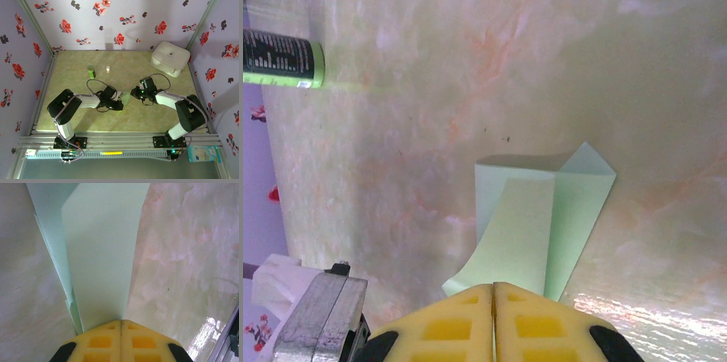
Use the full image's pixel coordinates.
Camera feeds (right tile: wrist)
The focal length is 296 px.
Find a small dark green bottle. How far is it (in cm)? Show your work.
Location: (281, 56)
Edges: (281, 85), (285, 35)
Size in the image = √((285 - 281)² + (85 - 35)²) = 50 px
Physical size ≈ 4.8 cm
Depth = focal length × physical size / size in the image = 296 × 4.8 / 50 = 28.4 cm
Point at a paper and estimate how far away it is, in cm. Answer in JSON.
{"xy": [546, 219], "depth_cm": 13.7}
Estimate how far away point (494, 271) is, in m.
0.157
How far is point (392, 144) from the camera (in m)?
0.231
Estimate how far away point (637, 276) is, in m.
0.114
